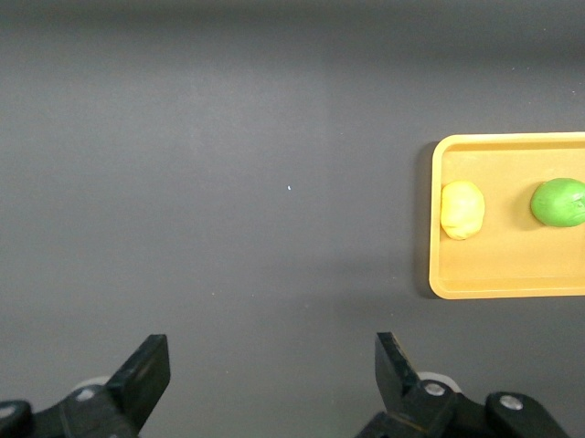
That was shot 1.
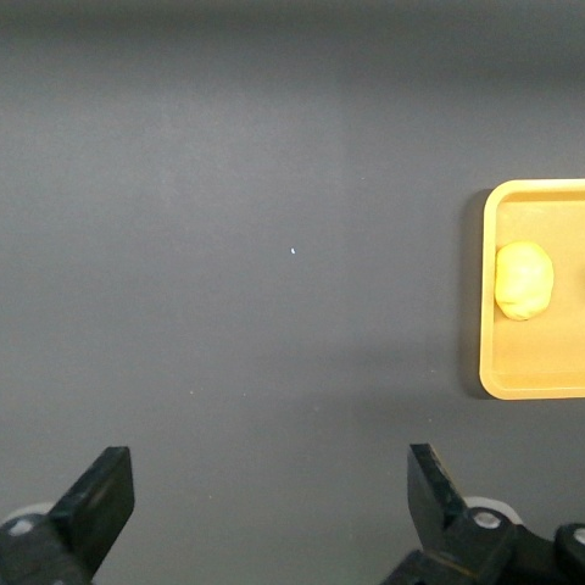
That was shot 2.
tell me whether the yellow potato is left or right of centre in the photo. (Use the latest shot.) right
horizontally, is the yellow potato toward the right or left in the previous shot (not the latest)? right
